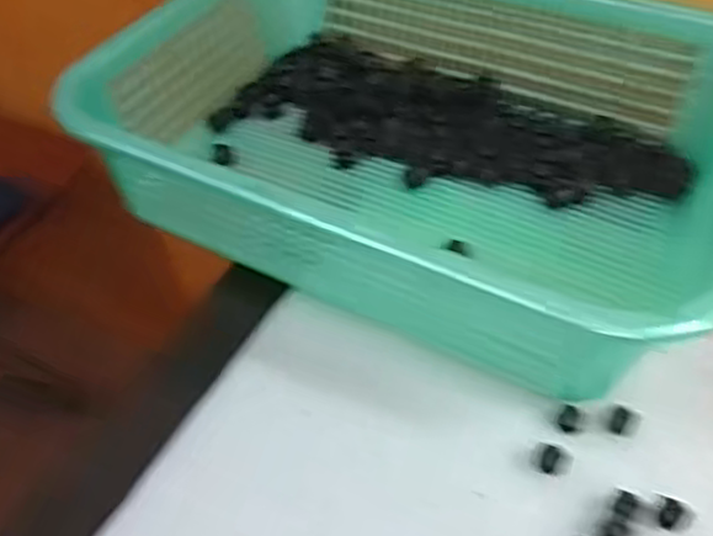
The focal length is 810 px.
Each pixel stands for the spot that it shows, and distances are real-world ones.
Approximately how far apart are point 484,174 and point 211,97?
20.9 centimetres

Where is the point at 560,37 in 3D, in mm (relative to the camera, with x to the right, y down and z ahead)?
(143, -165, 599)

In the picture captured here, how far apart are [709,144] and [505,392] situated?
22.8 centimetres

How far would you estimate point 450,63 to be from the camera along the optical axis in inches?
24.82

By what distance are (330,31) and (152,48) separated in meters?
0.17

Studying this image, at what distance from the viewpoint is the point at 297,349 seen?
1.529ft

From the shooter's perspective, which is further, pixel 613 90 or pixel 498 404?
pixel 613 90

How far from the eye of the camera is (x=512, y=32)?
2.008ft

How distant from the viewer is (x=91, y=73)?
1.599 ft

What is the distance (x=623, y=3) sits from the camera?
57.1 cm

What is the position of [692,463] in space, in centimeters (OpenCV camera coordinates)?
(16.0, 9.4, 43.5)

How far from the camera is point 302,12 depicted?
650 mm

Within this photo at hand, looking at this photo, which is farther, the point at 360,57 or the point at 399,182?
the point at 360,57

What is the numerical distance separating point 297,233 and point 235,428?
4.40 inches

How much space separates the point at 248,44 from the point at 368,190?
0.563 feet

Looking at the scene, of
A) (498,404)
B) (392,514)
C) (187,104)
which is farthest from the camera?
(187,104)

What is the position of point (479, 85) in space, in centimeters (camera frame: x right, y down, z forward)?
(9.1, -13.8, 62.9)

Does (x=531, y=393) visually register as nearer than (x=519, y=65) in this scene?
Yes

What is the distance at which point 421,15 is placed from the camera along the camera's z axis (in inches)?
24.62

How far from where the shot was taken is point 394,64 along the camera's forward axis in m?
0.64

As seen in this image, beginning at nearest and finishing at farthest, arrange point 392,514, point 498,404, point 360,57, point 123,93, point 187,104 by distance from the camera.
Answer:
1. point 392,514
2. point 498,404
3. point 123,93
4. point 187,104
5. point 360,57

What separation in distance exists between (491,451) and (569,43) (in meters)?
0.31

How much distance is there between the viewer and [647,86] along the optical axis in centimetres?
58.2
